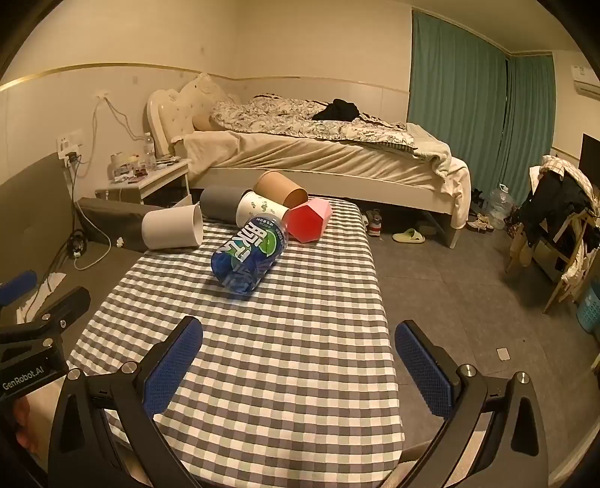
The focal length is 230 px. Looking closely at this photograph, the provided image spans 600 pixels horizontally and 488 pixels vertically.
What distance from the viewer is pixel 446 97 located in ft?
6.43

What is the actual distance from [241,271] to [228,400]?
0.14 m

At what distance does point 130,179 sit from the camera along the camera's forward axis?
85.0 cm

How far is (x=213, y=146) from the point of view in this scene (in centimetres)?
124.5

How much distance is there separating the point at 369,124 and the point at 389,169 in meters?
0.66

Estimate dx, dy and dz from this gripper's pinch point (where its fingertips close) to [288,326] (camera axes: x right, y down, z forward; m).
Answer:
(-0.014, 0.047, 0.125)

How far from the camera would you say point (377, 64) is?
188.9cm

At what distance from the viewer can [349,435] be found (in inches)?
5.92

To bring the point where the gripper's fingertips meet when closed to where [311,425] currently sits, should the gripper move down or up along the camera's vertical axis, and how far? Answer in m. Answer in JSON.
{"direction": "down", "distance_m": 0.114}

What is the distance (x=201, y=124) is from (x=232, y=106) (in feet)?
0.89

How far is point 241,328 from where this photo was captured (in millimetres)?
247

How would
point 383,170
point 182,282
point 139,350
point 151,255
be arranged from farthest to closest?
point 383,170
point 151,255
point 182,282
point 139,350

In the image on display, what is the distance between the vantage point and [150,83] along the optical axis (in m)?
0.99

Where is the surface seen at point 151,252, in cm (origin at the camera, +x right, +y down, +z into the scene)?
(-26.2, -0.1, 35.0)

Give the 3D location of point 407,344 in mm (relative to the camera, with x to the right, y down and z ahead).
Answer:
(49, 41, 90)

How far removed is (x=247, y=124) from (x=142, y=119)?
0.73 meters

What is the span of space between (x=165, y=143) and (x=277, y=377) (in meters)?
1.59

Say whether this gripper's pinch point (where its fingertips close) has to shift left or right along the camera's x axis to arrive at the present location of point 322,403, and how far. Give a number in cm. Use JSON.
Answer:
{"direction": "right", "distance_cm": 2.0}

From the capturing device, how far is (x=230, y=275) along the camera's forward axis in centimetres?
27.0

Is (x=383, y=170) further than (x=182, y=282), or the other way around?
(x=383, y=170)

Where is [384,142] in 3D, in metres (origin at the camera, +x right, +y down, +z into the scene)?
(0.468, -0.601, 1.102)

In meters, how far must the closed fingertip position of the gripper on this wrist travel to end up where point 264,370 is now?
0.12

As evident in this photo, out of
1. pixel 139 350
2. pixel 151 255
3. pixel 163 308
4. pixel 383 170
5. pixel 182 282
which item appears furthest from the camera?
pixel 383 170

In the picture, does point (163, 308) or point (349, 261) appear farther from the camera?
point (349, 261)

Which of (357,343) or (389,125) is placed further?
(389,125)

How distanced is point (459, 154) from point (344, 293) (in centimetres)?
319.4

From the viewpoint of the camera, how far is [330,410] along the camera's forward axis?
0.17m
